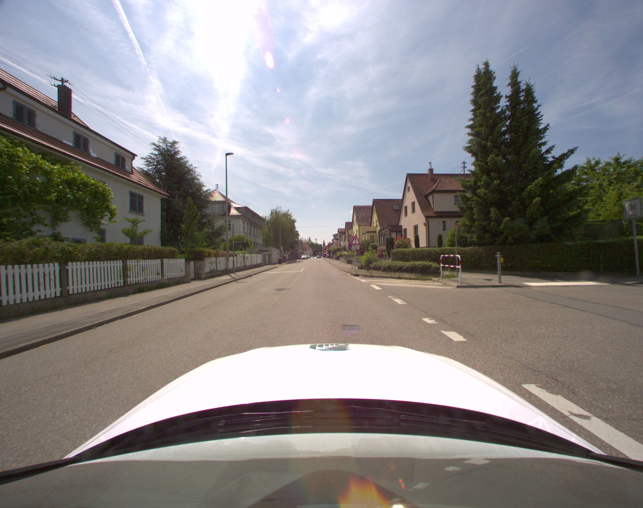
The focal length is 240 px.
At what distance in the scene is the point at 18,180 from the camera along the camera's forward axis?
30.3 ft

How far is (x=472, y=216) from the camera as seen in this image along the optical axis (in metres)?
15.0

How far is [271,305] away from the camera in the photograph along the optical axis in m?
7.13

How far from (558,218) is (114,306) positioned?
63.4ft

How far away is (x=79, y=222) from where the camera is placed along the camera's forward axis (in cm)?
1205

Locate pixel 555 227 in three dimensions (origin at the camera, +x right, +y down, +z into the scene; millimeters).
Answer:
(11983, -1287, 12582)

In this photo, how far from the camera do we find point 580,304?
20.8 feet

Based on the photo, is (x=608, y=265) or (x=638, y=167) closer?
(x=608, y=265)

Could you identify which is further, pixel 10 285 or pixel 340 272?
pixel 340 272

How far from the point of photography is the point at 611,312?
5446mm

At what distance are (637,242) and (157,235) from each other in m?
30.0

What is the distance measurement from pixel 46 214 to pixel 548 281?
72.6 feet

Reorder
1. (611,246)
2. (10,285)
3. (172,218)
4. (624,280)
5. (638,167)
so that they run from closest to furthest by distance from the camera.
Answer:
(10,285) → (624,280) → (611,246) → (638,167) → (172,218)

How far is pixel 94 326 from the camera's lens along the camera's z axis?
18.8 ft

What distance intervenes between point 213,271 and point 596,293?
1948 cm

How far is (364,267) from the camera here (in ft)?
61.3

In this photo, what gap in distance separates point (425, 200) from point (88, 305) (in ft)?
87.8

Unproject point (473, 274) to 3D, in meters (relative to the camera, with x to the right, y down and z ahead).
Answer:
(8.31, 1.23, 13.55)

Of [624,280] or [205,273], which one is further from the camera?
[205,273]

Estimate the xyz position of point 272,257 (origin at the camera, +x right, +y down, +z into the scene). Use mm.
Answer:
(-9032, 833, 40481)

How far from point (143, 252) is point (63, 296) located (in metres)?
3.95

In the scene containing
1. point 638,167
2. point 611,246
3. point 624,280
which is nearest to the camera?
point 624,280

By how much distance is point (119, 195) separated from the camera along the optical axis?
16.7 m
